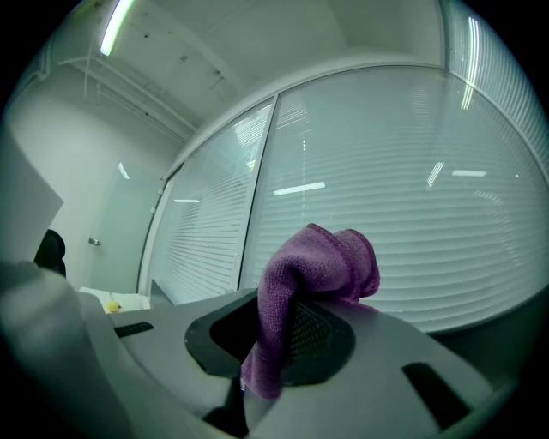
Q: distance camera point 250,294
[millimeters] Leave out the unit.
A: 84
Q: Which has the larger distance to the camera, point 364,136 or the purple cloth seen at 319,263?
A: point 364,136
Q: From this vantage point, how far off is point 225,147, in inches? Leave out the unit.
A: 30
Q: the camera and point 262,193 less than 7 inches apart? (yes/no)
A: no
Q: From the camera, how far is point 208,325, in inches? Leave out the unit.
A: 2
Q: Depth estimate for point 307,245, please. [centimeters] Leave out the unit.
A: 9
